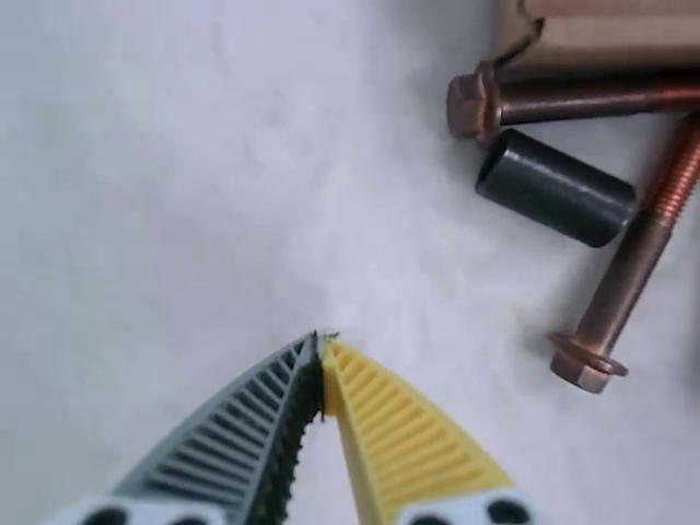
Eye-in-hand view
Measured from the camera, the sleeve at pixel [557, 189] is 0.121m away.
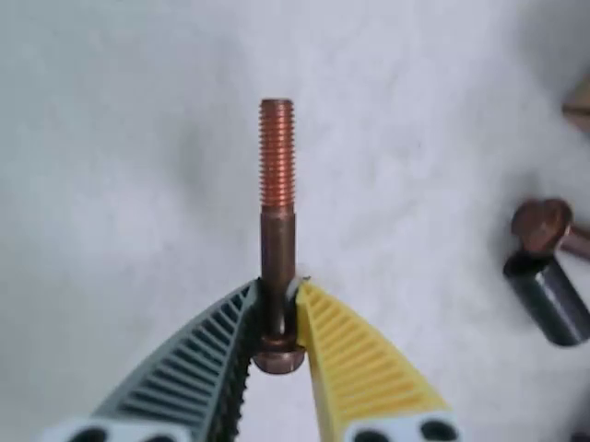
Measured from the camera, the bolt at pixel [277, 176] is 0.109m away.
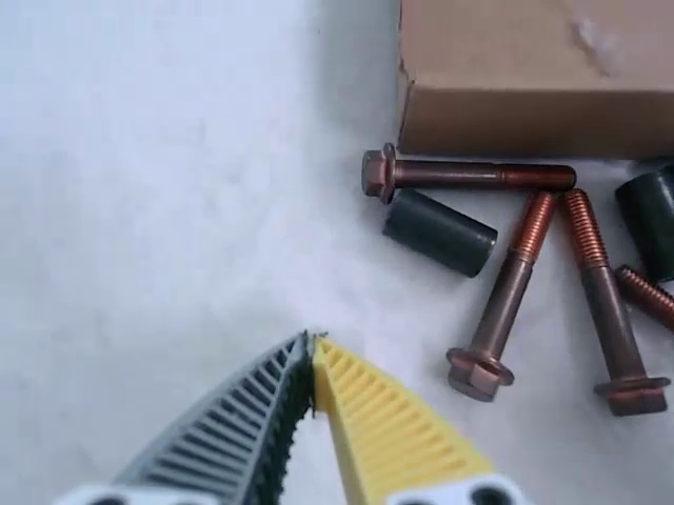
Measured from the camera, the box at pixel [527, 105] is 0.148m away.
